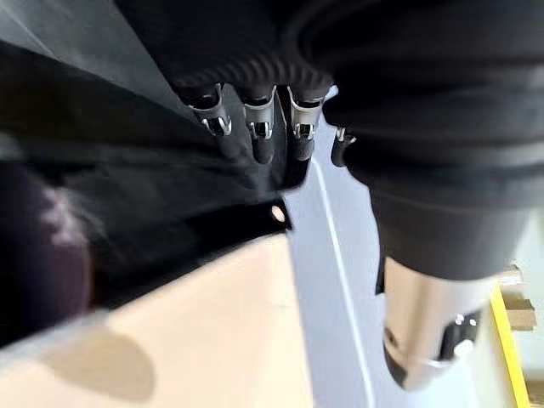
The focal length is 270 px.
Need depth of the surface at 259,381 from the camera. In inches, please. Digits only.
5.0
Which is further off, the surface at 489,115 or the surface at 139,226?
surface at 139,226
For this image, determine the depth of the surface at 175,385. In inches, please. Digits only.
4.1
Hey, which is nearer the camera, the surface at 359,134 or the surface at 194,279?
surface at 359,134
